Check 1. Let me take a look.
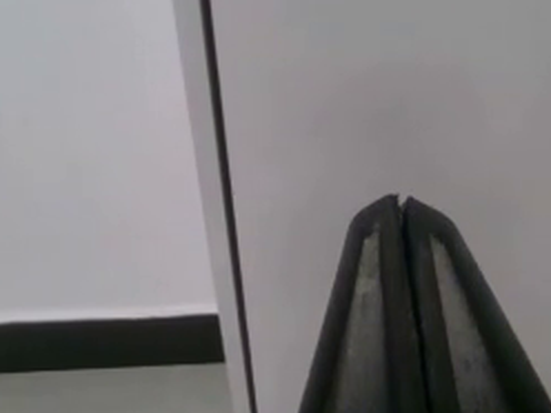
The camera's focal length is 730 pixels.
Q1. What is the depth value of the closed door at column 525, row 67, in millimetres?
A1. 267

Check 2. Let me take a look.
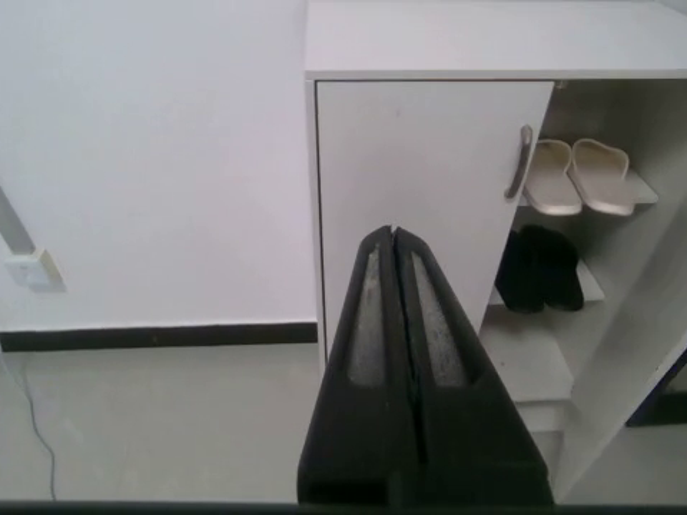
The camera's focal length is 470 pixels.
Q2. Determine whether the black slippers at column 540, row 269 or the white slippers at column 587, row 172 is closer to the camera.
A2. white slippers

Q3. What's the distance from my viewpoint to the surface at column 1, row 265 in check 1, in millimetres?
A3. 738

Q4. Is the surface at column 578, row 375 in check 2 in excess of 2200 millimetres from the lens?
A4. nope

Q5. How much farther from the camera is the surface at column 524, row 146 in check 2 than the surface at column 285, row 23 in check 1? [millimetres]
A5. 277

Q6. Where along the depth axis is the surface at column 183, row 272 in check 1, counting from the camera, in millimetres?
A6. 744

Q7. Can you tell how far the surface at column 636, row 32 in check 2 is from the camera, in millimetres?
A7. 569

